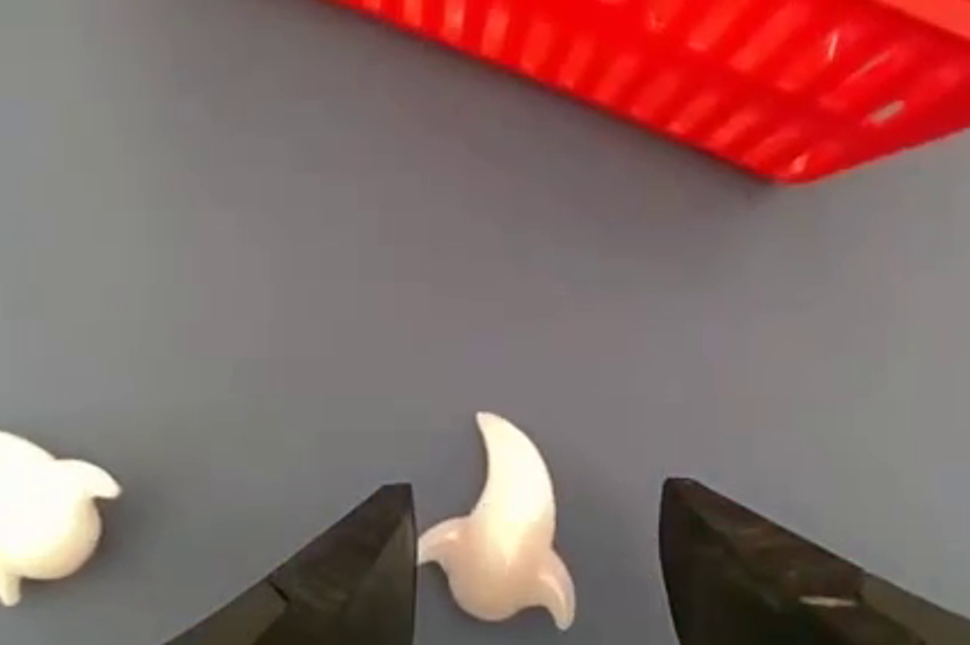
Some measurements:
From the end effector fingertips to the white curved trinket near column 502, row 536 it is 1 cm.
